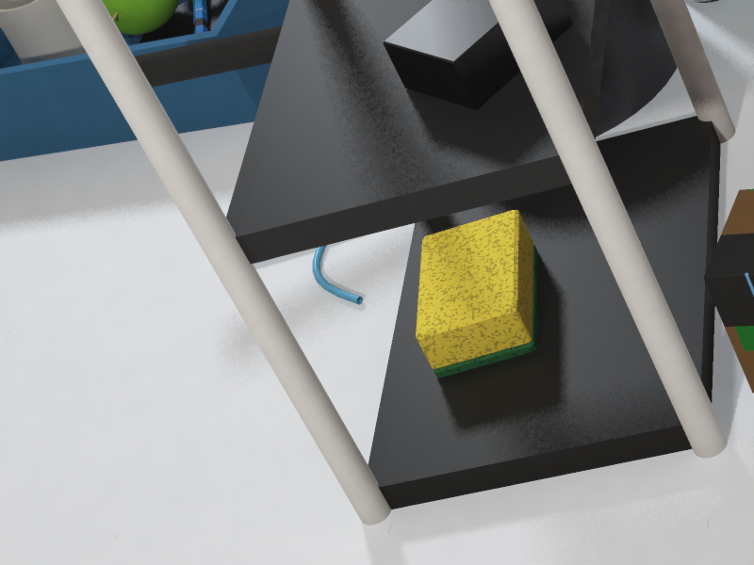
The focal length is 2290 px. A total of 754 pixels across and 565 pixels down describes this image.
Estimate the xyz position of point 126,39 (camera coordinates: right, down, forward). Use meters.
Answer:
(-0.194, -0.189, 1.778)

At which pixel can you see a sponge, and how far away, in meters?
(478, 294), 1.261 meters

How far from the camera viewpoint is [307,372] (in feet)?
3.84

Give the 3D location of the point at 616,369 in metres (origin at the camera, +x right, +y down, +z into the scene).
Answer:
(0.128, 0.046, 1.217)

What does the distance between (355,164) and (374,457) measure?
19.2cm

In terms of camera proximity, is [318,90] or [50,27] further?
[50,27]

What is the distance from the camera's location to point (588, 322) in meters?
1.26

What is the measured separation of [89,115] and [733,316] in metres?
0.65

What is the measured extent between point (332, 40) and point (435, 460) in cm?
23.3

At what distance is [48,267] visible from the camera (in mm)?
1570

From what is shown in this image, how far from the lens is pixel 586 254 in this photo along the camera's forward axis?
1.30 m

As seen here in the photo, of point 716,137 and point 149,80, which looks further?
point 149,80

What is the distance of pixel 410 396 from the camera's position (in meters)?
1.27

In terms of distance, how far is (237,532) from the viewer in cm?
127.2

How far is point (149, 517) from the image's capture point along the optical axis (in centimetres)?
131.4

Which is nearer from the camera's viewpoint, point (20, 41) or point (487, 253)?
point (487, 253)

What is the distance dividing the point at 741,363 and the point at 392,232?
1.060ft

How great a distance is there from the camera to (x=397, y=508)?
1232 mm
